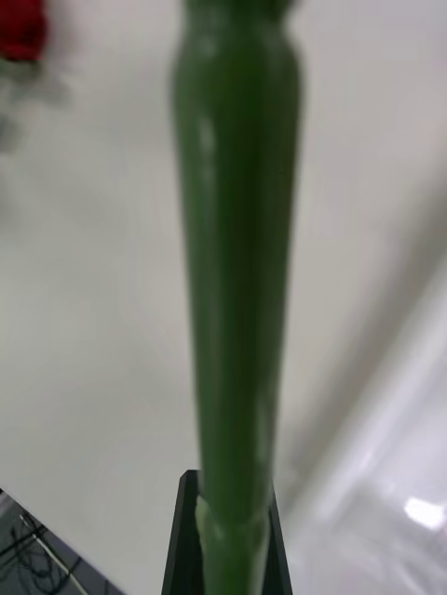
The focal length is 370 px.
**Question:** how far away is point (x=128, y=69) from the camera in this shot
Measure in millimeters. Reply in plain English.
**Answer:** Point (x=128, y=69) is at a depth of 260 mm.

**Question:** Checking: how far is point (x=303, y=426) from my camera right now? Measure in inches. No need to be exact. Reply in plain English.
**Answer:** From where the picture was taken, point (x=303, y=426) is about 10 in away.

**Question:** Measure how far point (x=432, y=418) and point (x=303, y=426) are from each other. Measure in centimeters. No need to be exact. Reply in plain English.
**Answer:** Point (x=432, y=418) and point (x=303, y=426) sit about 8 cm from each other.

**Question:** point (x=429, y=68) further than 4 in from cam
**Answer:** Yes.

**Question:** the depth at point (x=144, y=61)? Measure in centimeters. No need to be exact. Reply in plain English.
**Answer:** The estimated depth of point (x=144, y=61) from the camera is 25 cm.

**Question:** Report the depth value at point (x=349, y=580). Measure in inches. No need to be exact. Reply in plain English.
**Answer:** The distance between the lens and point (x=349, y=580) is 10 in.

